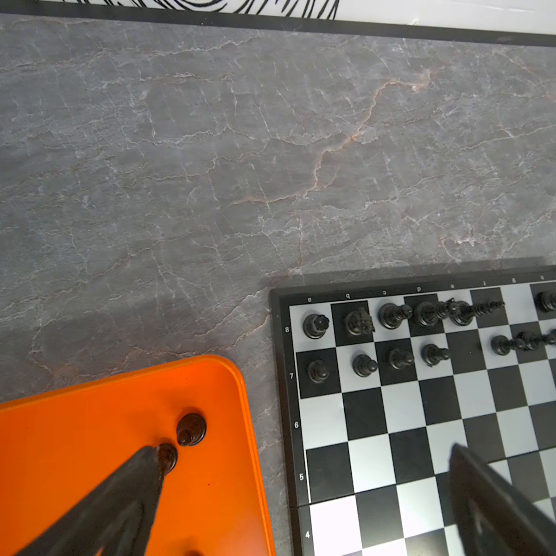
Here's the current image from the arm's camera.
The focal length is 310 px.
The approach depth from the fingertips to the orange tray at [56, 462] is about 3 in.
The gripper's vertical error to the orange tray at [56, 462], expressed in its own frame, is 4 in down.
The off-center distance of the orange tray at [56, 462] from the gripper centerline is 6 in left.
